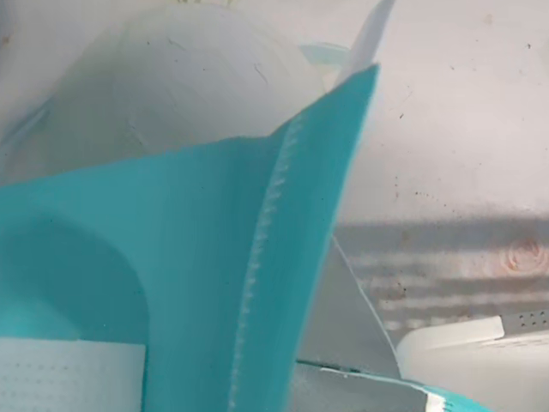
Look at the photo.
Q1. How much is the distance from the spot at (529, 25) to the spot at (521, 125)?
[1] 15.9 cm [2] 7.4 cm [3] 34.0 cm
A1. [2] 7.4 cm

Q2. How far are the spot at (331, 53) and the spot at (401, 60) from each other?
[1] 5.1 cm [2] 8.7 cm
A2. [1] 5.1 cm

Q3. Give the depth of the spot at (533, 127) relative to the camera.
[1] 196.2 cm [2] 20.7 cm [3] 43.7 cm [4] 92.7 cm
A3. [3] 43.7 cm

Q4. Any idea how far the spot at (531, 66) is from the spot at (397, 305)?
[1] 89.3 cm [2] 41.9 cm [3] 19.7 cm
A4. [3] 19.7 cm

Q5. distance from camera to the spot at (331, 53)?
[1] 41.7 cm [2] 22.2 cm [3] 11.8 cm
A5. [1] 41.7 cm

